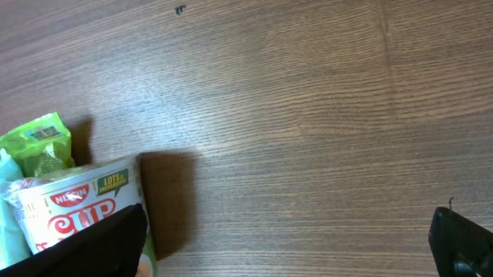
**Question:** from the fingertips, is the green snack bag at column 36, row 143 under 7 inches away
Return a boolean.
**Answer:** False

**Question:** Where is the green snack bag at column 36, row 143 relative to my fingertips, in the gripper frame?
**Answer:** 9.5 inches to the left / 2.9 inches down / 6.7 inches forward

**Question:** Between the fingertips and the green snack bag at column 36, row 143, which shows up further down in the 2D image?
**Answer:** The fingertips

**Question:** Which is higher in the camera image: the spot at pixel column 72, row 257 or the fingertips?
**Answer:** The fingertips

